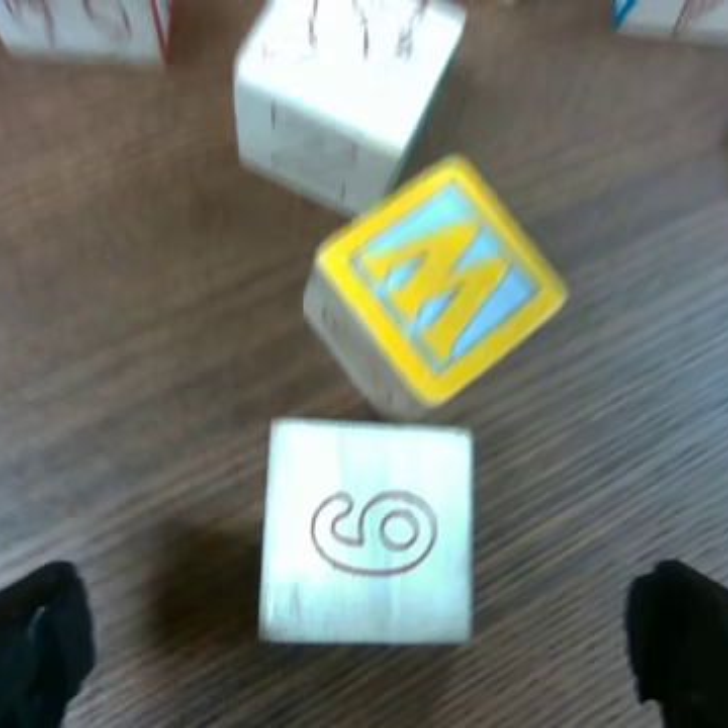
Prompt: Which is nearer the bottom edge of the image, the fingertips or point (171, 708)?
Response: point (171, 708)

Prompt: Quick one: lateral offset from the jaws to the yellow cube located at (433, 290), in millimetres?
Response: right by 11

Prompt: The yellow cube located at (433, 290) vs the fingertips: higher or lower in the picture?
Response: higher

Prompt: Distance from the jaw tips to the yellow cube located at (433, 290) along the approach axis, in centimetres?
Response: 2.6

